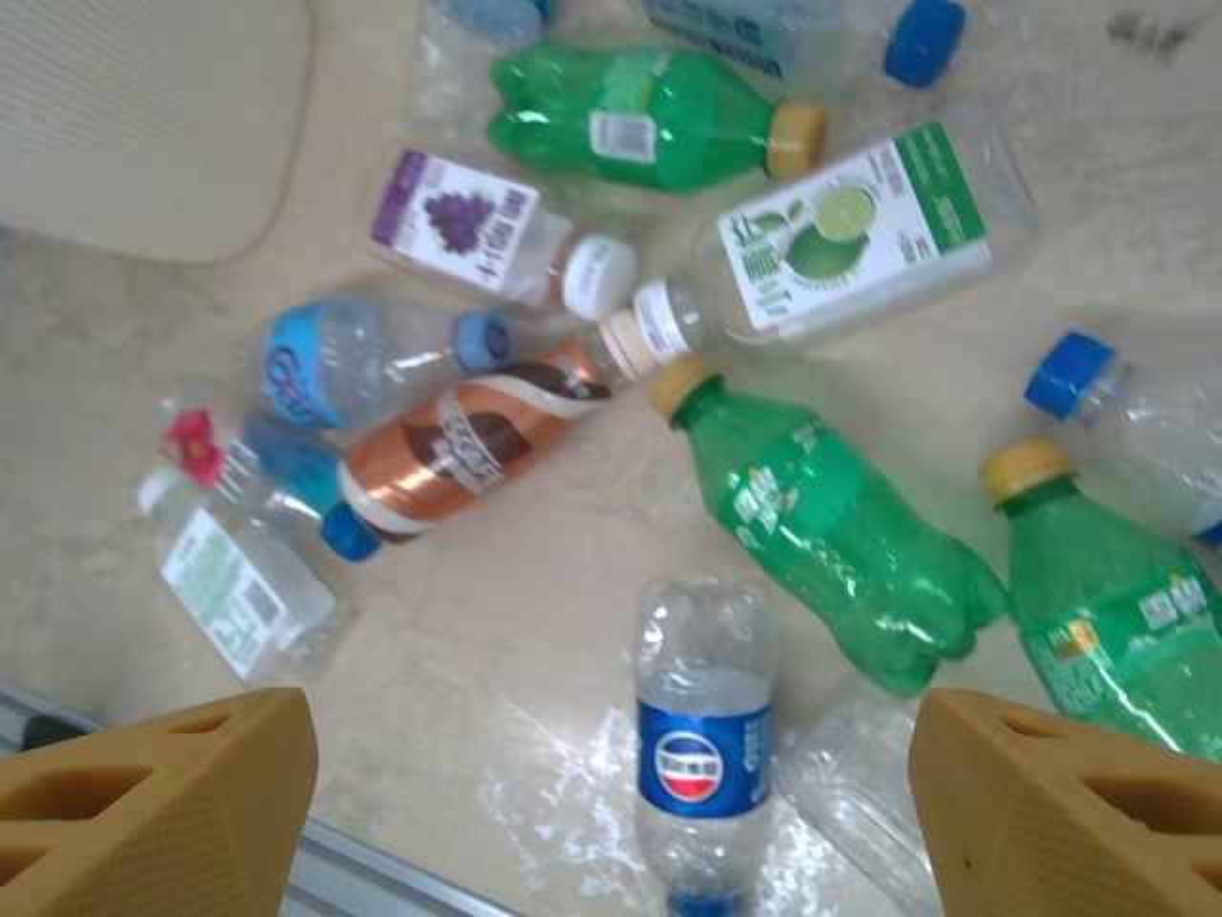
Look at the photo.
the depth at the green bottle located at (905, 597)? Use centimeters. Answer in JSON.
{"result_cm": 27.0}
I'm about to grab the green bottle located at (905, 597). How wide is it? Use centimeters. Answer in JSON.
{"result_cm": 5.6}
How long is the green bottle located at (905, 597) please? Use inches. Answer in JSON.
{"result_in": 6.2}
